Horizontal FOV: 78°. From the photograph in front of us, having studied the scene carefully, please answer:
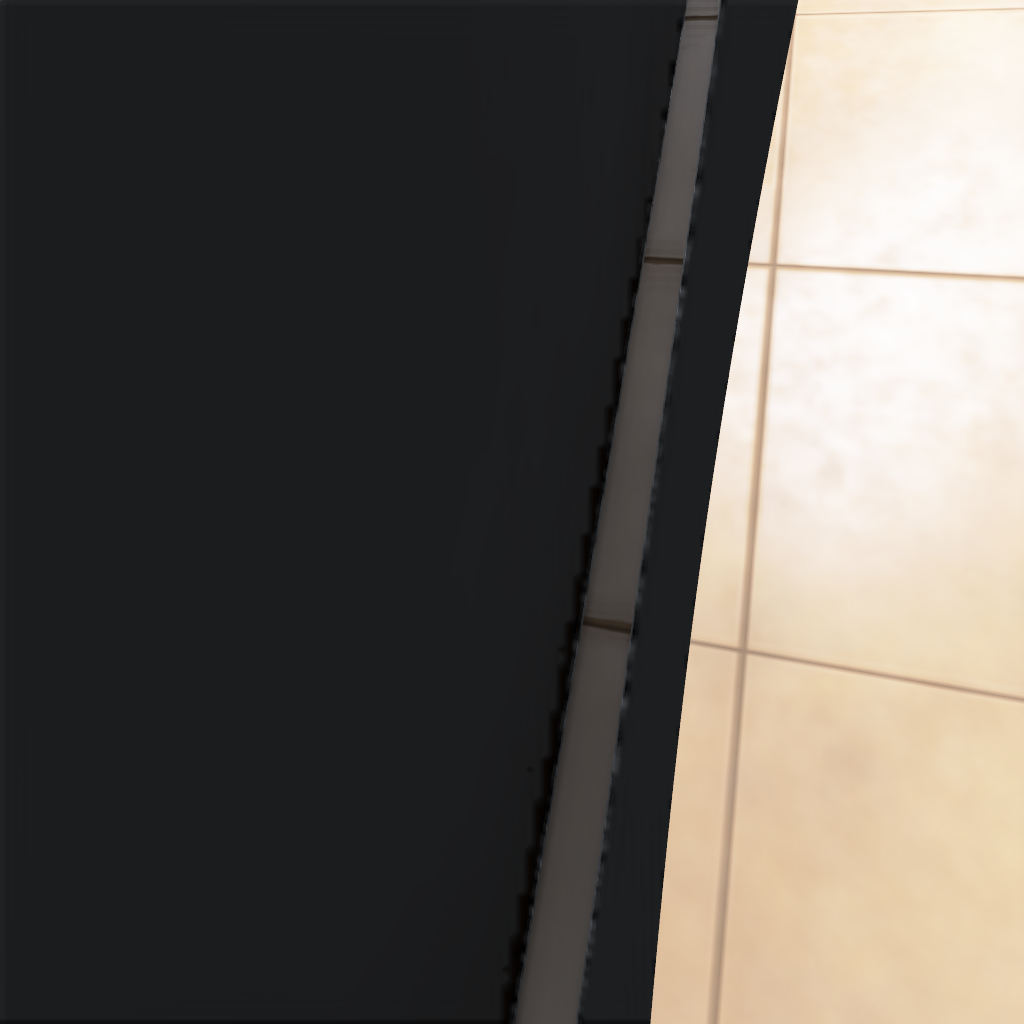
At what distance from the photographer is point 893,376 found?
0.660 m

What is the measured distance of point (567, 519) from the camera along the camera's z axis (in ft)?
1.298

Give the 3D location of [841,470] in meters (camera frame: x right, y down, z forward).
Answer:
(0.329, -0.041, 0.630)

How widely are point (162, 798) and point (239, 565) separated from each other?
27 millimetres

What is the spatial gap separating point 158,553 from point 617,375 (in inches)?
23.66

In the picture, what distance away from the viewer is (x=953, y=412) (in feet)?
2.085

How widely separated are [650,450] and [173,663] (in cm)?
63.2

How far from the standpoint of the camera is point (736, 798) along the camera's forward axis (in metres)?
0.536

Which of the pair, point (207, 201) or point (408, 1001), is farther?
point (408, 1001)

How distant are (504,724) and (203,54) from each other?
0.844ft

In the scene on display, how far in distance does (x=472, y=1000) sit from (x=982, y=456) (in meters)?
0.640

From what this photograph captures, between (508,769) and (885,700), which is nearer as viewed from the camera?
(508,769)

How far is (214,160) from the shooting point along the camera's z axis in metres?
0.065

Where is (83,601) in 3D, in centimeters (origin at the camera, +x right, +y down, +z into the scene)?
(-3.9, 0.8, 5.7)

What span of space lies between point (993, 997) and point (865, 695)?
220mm

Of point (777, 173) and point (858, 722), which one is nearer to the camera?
point (858, 722)

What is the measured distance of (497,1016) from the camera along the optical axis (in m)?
0.397

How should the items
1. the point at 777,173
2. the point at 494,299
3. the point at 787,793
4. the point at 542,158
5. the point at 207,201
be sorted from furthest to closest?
the point at 777,173, the point at 787,793, the point at 542,158, the point at 494,299, the point at 207,201

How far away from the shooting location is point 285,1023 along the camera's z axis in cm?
10.8

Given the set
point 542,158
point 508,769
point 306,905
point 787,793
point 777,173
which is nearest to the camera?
point 306,905

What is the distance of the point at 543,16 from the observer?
18.0cm

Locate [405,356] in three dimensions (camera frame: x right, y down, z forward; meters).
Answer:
(-0.020, -0.029, 0.119)

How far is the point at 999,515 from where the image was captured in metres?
0.592
